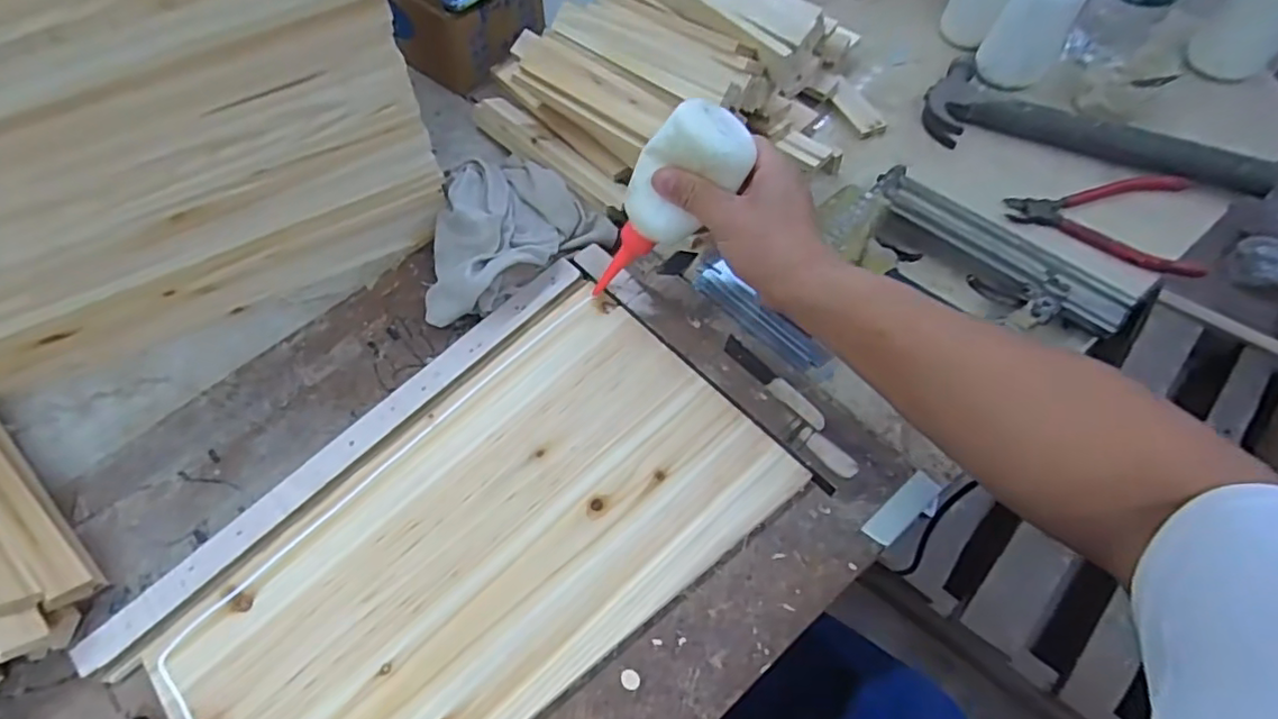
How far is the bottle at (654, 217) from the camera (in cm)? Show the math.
Edge pixels: (738, 118), (593, 295)
Real size across the line of sight ~ 17.3 cm
Apparent size = sqrt((738 - 593)**2 + (295 - 118)**2) = 229 px
Focal length ~ 630 px
Depth = focal length * real size / apparent size = 630 * 17.3 / 229 = 47.6 cm
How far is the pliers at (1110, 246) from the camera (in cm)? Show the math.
Edge pixels: (1004, 200), (1206, 272)
Real size across the line of sight ~ 18.3 cm
Apparent size = sqrt((1206 - 1004)**2 + (272 - 200)**2) = 214 px
Depth = focal length * real size / apparent size = 630 * 18.3 / 214 = 53.9 cm
